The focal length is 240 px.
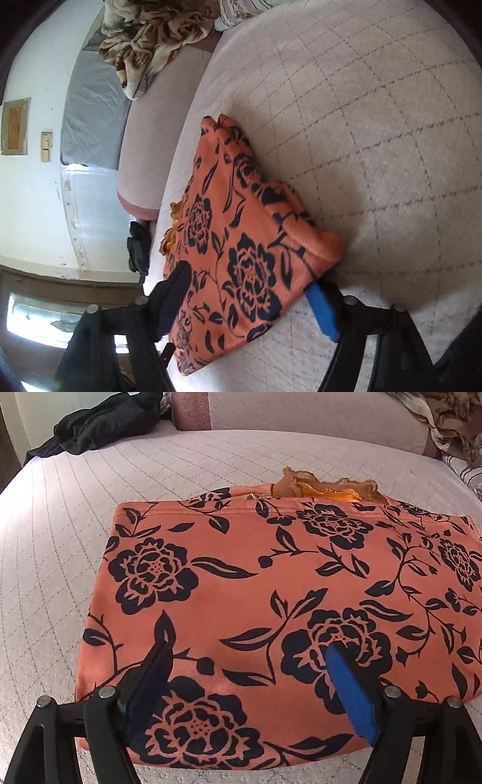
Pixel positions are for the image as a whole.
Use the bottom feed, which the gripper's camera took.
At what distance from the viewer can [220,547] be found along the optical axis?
195mm

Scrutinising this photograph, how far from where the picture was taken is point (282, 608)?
163 mm

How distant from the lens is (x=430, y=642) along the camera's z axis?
0.137 m

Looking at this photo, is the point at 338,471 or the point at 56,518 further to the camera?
the point at 338,471

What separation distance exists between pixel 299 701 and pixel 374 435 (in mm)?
654

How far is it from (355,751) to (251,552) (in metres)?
0.172

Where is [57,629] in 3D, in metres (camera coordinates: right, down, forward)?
(-0.169, 0.040, 0.169)

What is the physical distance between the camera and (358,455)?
381mm

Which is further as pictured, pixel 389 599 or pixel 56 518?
pixel 56 518

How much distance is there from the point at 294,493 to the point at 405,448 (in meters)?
0.538

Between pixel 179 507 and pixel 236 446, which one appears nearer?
pixel 179 507

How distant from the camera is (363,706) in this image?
68 millimetres

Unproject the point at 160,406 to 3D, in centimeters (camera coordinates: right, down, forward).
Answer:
(-21.2, -46.2, 45.1)

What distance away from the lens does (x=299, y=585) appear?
17.3 centimetres

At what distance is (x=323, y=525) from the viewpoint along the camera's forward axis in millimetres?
213

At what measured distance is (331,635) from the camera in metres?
0.147

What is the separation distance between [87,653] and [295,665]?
13.8 cm
